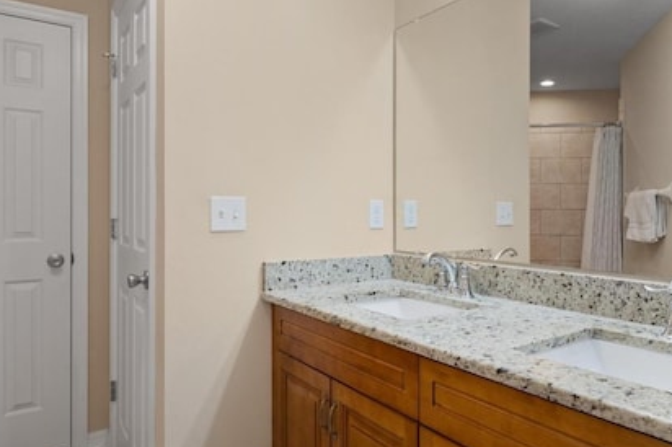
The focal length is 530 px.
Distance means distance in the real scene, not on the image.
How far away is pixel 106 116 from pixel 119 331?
1062 mm

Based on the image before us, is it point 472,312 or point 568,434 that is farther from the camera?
point 472,312

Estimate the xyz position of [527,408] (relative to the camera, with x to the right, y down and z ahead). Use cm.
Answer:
(34, 33, 90)

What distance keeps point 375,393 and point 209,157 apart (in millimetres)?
943

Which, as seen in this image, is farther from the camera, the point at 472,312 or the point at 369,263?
the point at 369,263

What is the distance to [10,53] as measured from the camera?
103 inches

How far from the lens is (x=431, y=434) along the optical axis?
3.73 ft

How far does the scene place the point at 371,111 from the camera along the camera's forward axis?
2.13 meters

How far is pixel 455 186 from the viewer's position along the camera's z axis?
6.56ft

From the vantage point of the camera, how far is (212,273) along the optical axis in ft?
5.89

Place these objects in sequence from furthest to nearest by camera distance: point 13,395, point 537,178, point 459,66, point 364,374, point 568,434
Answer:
point 13,395 > point 459,66 > point 537,178 > point 364,374 > point 568,434

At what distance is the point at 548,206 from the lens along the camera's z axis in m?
1.60

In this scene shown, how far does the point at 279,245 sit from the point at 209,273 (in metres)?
0.26

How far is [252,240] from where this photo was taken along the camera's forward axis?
1.87 metres

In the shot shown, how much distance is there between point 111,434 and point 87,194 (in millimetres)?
1139

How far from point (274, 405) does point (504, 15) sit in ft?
5.14

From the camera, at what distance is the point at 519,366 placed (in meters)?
0.94

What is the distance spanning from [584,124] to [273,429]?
1.45 m

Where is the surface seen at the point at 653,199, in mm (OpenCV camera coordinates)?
(840, -62, 1291)

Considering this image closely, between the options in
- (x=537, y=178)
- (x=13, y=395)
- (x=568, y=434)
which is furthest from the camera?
(x=13, y=395)

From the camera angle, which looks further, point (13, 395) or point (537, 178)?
point (13, 395)

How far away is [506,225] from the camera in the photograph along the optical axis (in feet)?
5.74

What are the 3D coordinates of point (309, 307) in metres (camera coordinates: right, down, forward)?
(-0.07, 0.25, 1.61)
